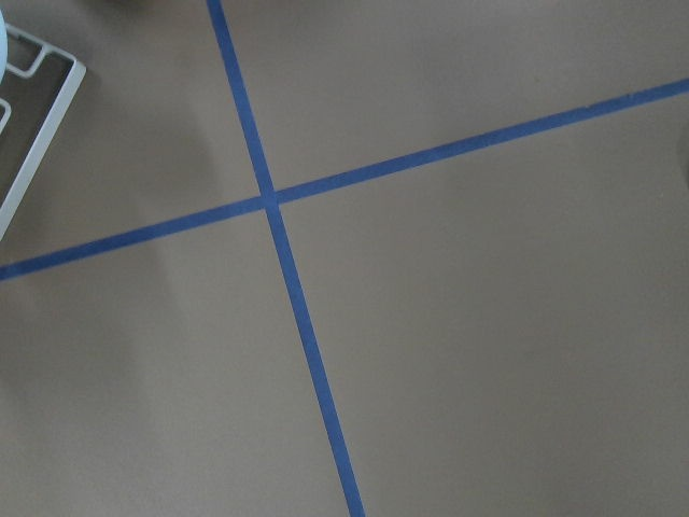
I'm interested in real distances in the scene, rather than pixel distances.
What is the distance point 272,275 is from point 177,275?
68 millimetres

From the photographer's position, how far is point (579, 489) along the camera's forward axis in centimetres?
36.0

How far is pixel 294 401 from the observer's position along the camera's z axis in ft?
1.176

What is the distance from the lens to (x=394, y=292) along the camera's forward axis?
1.181ft

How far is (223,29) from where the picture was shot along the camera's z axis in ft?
1.186

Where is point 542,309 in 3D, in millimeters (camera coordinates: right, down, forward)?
(142, 35, 361)

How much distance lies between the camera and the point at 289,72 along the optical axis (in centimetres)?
36.1

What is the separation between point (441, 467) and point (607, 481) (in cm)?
12.1

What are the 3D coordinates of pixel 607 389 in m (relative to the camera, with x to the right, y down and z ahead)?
(0.189, 0.092, 0.360)

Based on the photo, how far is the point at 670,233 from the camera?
36.2 centimetres

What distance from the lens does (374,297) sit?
360mm

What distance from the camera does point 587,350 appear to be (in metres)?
0.360

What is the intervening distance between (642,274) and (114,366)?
38.5 centimetres

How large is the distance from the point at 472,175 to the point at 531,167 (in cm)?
4.3

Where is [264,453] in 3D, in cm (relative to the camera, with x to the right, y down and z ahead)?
(-5.8, 13.7, 35.8)

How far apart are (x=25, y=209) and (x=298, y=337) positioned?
8.51 inches

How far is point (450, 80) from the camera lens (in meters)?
0.362
